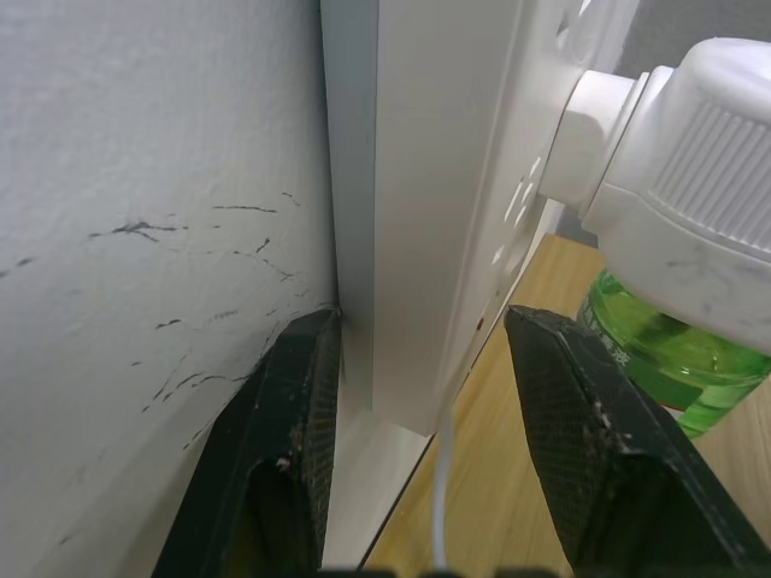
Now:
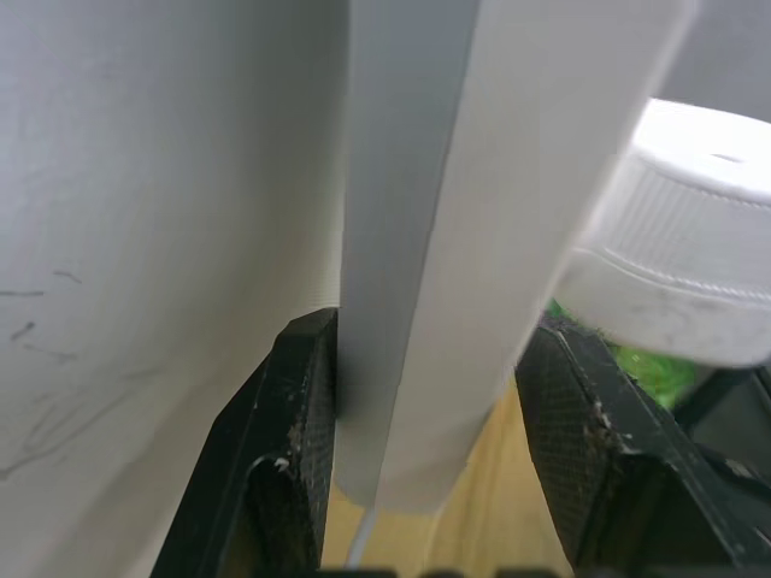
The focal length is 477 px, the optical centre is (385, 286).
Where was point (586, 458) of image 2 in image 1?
on the gripper
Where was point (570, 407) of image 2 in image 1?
on the gripper
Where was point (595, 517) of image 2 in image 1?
on the gripper
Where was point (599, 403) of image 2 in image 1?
on the gripper
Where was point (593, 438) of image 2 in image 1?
on the gripper
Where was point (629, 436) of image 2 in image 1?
on the gripper
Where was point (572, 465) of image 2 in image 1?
on the gripper
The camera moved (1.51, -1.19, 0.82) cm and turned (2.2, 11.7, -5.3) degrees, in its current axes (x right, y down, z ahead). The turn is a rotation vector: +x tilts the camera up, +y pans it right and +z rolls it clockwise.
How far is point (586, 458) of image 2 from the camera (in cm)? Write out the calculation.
Same point in image 1: it moves with the camera, so can't triangulate
Estimated depth ~ 6.3 cm
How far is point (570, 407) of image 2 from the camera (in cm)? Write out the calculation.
Same point in image 1: it moves with the camera, so can't triangulate
Estimated depth ~ 6.7 cm
